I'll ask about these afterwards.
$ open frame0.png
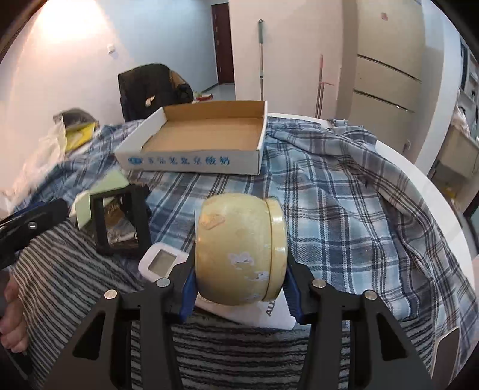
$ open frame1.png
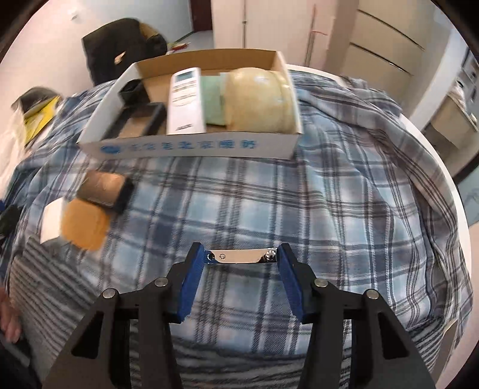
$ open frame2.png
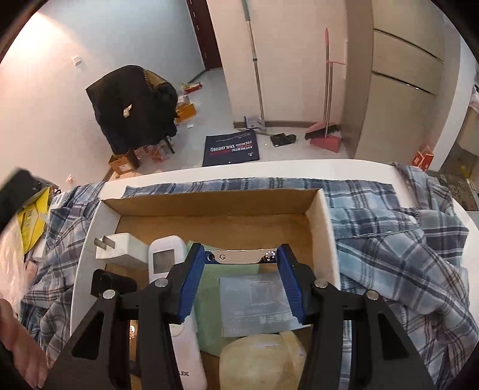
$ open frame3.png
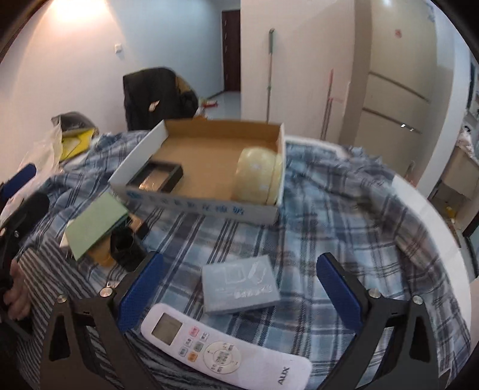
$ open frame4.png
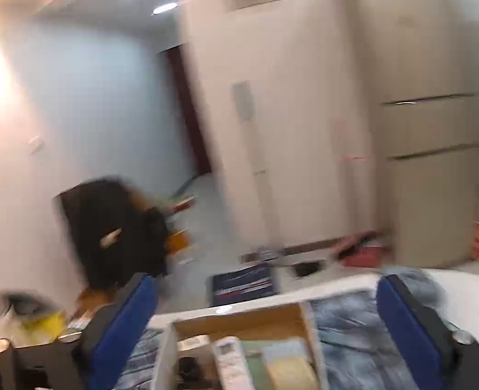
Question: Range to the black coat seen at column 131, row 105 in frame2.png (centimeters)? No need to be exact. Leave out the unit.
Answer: 96

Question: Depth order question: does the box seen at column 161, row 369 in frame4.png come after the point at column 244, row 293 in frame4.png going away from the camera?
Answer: No.

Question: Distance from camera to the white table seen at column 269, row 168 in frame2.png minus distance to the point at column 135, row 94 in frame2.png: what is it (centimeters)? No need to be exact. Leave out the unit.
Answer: -70

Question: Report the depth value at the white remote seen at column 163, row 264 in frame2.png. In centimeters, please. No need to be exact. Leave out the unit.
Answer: 14

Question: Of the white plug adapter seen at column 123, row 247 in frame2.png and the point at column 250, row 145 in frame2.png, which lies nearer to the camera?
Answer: white plug adapter seen at column 123, row 247 in frame2.png

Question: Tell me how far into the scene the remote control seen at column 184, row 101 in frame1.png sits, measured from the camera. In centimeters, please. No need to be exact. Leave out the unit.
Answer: 18

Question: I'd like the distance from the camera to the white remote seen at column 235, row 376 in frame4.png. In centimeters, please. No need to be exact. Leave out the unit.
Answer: 34

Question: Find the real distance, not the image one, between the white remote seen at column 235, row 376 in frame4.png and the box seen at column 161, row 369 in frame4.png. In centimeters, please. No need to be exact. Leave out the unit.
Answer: 12

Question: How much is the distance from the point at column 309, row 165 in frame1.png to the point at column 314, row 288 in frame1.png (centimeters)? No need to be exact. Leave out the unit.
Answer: 12

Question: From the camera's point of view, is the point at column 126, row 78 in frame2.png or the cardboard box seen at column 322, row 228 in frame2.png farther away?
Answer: point at column 126, row 78 in frame2.png

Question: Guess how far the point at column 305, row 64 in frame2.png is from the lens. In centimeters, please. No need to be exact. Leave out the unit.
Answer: 97

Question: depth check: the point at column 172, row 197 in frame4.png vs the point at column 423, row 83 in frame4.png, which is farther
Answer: point at column 172, row 197 in frame4.png

